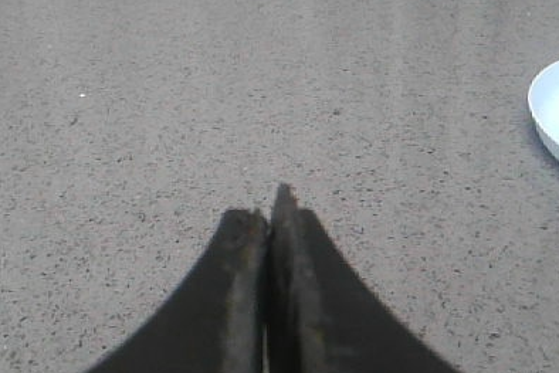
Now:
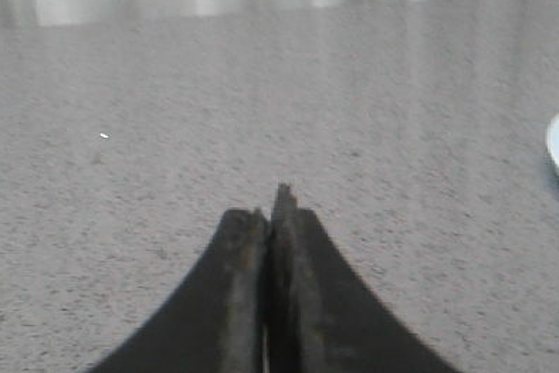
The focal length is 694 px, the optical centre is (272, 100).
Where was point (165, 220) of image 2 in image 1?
[144, 182]
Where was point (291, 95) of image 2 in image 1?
[272, 52]
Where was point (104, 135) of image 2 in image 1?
[82, 95]
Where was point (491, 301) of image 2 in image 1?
[467, 259]
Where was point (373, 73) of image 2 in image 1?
[355, 28]
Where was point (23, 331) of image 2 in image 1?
[2, 295]
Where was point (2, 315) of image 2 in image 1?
out of view
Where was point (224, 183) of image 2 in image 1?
[204, 143]
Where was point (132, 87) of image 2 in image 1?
[111, 45]
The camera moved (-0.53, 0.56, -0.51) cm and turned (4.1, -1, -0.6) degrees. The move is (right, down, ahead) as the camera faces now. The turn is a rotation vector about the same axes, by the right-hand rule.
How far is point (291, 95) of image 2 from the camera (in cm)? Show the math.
Match in image 1: (272, 52)
Lens distortion: small
Corrected for the turn = (272, 52) rotated by (-4.1, 1, 0.6) degrees = (284, 102)
Parallax in x = 284 − 291 = -7 px, too small to triangulate
Depth by eye ≈ 56.7 cm
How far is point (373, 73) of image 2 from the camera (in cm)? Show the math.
Match in image 1: (355, 28)
Lens distortion: small
Corrected for the turn = (355, 28) rotated by (-4.1, 1, 0.6) degrees = (367, 79)
Parallax in x = 367 − 373 = -6 px, too small to triangulate
Depth by eye ≈ 60.5 cm
